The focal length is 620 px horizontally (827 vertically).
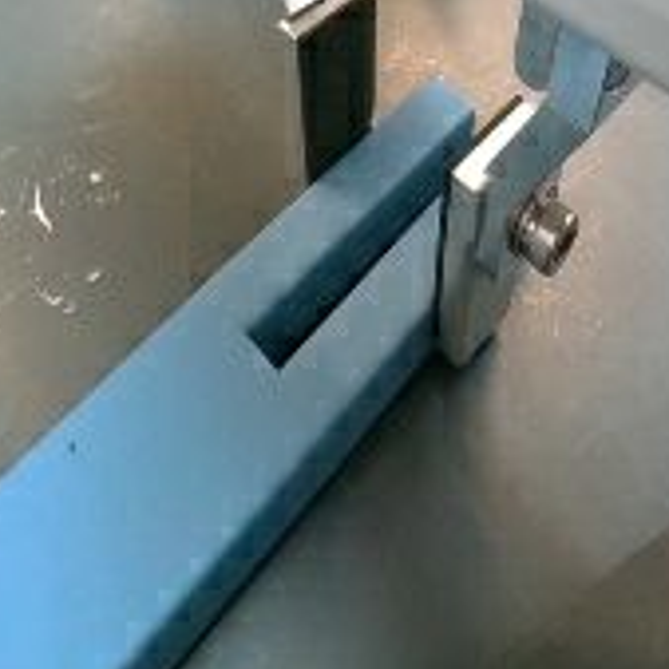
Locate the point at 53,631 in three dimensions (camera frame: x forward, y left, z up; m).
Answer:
(0.110, 0.050, -0.040)

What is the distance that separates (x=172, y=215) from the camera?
0.546ft

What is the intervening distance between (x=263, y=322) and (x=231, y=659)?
0.052 metres

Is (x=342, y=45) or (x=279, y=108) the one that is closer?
(x=342, y=45)

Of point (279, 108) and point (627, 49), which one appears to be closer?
point (627, 49)

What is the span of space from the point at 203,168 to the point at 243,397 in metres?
0.066

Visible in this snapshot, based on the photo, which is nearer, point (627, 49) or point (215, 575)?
point (627, 49)

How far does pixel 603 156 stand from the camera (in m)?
0.170

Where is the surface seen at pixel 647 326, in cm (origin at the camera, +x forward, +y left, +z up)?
(14.4, -7.5, 0.1)

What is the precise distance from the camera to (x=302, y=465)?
0.123 metres

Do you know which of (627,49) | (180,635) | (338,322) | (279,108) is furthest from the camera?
(279,108)

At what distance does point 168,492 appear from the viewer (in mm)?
120

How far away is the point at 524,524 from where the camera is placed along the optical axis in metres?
0.123

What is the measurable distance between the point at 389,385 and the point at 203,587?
1.99 inches

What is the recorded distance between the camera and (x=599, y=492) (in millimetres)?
125

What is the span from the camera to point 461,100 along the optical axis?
168mm

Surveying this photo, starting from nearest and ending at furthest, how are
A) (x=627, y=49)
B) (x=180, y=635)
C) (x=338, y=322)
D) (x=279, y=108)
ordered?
(x=627, y=49)
(x=180, y=635)
(x=338, y=322)
(x=279, y=108)

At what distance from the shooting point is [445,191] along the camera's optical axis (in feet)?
0.387

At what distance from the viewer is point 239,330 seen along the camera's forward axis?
0.443 ft

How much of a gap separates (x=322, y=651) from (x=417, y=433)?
0.132 ft

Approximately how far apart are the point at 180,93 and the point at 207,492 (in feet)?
0.349

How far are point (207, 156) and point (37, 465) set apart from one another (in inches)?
3.19

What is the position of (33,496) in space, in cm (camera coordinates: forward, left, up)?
(12.0, 5.8, -2.3)
